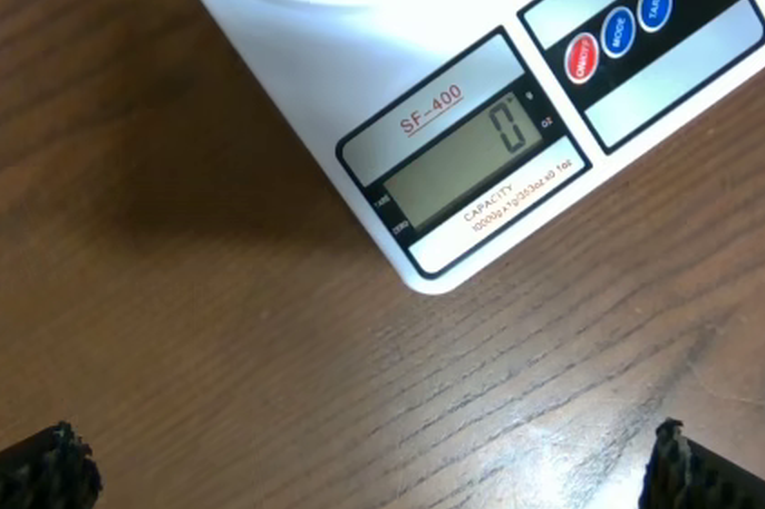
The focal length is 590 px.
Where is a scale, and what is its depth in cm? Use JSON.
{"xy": [479, 67], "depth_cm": 19.0}
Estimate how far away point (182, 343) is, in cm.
21.6
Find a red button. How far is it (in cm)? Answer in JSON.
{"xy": [582, 53], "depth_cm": 19.1}
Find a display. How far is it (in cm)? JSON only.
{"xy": [495, 140], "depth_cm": 19.3}
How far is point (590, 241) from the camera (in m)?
0.21
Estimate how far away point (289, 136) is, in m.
0.21
